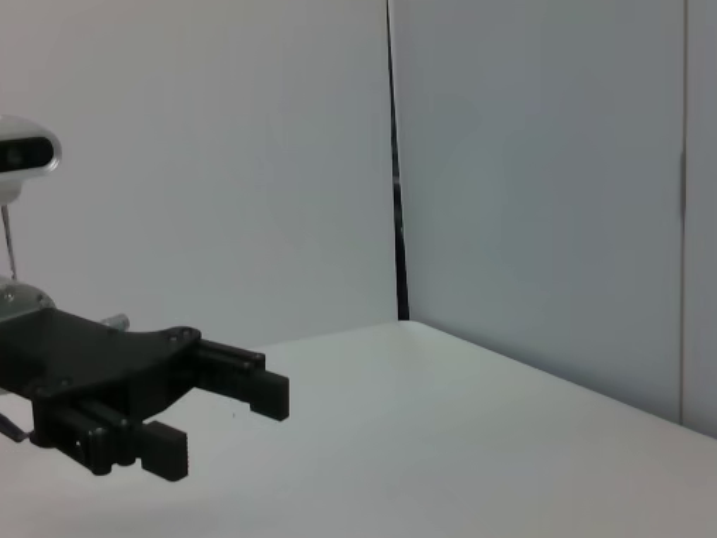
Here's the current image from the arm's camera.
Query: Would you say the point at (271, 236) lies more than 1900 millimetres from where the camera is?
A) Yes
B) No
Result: B
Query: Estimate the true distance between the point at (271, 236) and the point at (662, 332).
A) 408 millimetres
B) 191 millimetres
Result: A
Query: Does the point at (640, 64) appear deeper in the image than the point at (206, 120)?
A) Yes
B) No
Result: B
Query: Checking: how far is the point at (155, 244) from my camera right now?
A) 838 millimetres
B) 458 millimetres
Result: A
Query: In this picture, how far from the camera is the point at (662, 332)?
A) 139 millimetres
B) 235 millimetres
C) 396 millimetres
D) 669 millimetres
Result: D
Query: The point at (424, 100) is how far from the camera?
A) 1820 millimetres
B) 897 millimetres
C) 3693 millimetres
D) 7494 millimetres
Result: B
